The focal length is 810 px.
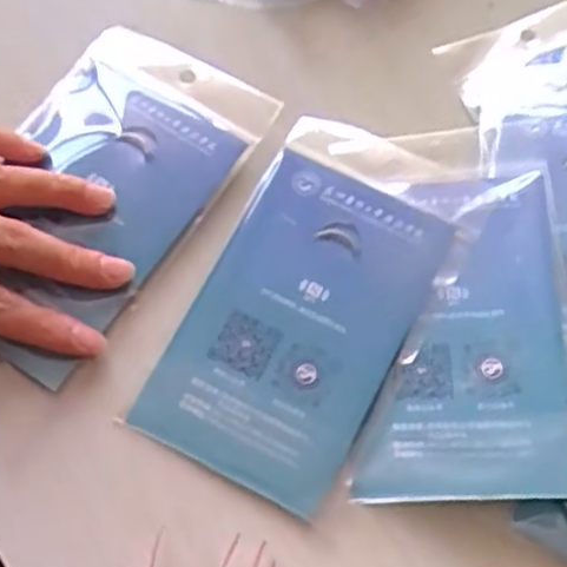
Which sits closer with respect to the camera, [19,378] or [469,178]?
[19,378]

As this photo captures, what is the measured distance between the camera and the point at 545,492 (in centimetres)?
29.4

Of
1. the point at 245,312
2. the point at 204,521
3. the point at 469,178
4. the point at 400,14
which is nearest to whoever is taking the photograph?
the point at 204,521

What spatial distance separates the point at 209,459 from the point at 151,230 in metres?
0.101

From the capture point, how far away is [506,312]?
1.067 feet

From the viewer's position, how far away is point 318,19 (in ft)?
1.299

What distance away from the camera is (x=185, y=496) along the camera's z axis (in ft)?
0.961

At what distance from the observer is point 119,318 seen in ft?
1.051

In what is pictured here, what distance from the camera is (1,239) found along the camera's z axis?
11.76 inches

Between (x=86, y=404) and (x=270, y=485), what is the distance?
0.076m

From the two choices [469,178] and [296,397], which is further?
[469,178]

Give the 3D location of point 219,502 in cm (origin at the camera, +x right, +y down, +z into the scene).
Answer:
(-2.3, 8.1, 29.3)

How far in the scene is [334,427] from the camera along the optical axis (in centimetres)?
30.9

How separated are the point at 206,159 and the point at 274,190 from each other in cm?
3.3

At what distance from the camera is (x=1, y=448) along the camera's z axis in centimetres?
29.0

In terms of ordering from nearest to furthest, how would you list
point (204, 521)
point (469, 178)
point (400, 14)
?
point (204, 521) < point (469, 178) < point (400, 14)

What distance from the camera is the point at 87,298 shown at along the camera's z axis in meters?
0.321

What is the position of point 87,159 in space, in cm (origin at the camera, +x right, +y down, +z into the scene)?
(-8.2, -5.2, 34.0)

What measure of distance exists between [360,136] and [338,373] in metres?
0.117

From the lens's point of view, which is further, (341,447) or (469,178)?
(469,178)

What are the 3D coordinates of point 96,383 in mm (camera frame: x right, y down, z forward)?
(-72, 39, 308)

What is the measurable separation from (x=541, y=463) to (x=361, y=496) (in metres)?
0.066
